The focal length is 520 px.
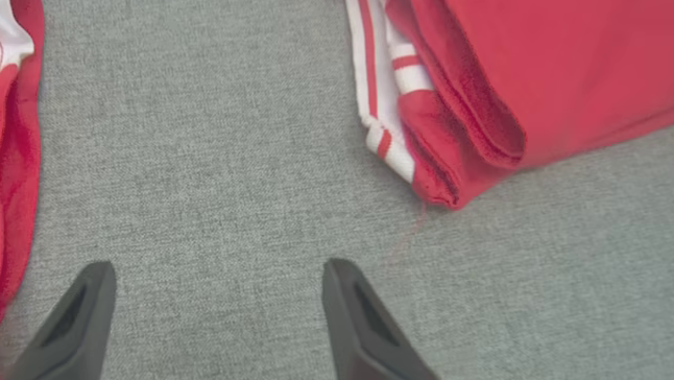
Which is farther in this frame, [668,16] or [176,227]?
[668,16]

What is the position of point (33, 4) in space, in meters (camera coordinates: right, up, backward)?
(-0.108, 0.068, -0.168)

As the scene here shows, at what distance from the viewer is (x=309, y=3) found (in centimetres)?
19.8

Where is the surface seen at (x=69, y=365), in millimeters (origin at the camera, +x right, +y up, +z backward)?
(-39, -27, -71)

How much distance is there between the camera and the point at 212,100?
0.175m

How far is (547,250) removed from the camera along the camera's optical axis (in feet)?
0.622

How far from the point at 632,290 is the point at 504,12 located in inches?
3.90

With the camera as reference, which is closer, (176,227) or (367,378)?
(367,378)

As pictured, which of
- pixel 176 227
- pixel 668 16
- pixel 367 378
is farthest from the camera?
pixel 668 16

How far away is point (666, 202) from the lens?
0.681 feet

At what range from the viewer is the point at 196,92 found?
0.175 meters

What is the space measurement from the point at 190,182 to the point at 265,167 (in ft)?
0.084

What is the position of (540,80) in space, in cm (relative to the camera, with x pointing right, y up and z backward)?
(6.0, 3.3, -17.5)

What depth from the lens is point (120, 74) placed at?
17.0 centimetres

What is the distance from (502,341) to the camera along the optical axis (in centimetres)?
17.6

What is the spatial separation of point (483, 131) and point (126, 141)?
11.3 centimetres

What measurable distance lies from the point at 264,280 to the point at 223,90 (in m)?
0.067

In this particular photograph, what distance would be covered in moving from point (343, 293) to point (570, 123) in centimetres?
11.4

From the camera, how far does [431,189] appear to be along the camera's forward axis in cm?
17.0

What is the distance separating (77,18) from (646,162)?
210mm

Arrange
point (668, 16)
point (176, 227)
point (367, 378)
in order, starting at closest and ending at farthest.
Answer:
point (367, 378) < point (176, 227) < point (668, 16)

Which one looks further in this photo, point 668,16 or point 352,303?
point 668,16

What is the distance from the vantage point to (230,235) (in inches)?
6.40
